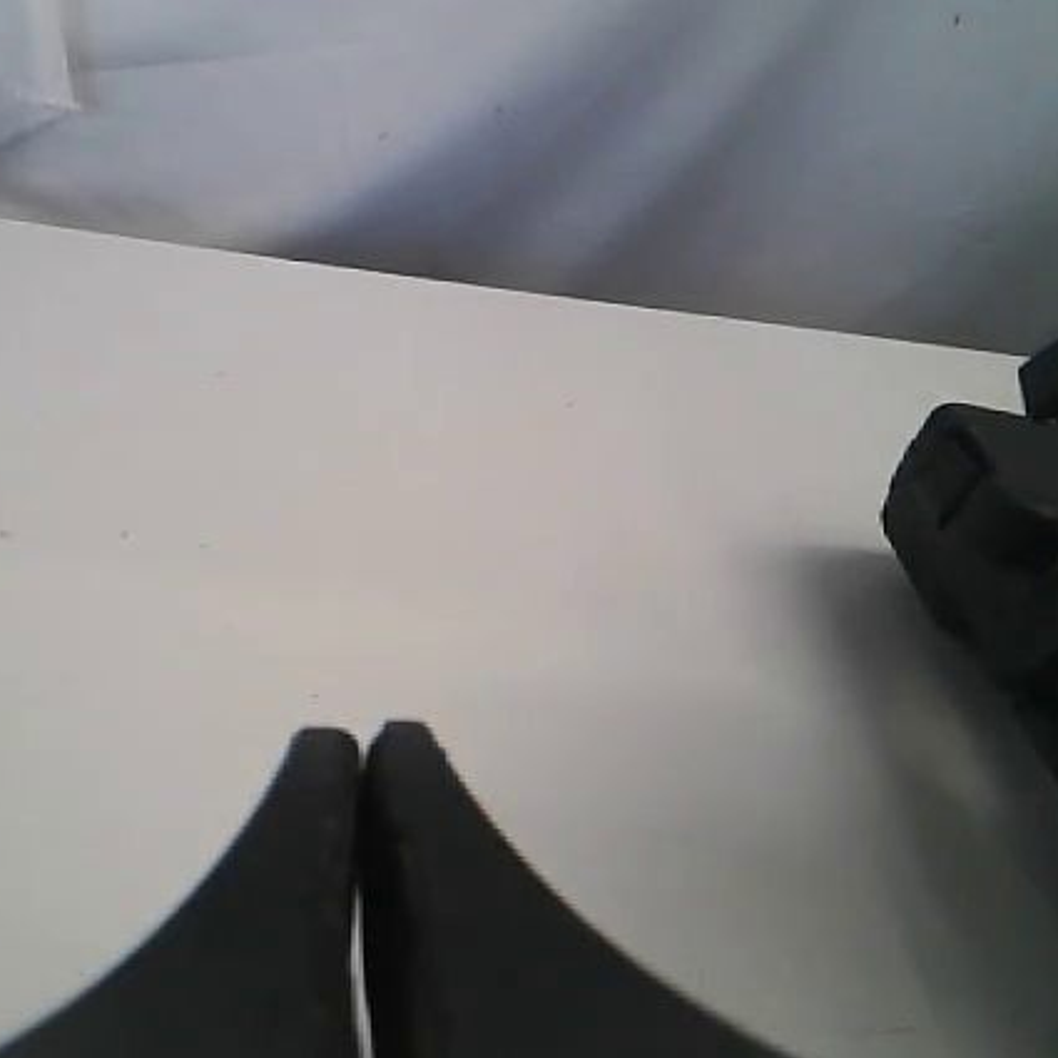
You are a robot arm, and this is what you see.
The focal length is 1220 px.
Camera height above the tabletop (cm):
26.7
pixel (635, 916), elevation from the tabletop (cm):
0.0
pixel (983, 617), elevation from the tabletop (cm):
4.2
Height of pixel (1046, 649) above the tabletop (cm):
5.8
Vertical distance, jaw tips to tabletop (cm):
17.3
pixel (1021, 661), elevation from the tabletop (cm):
4.9
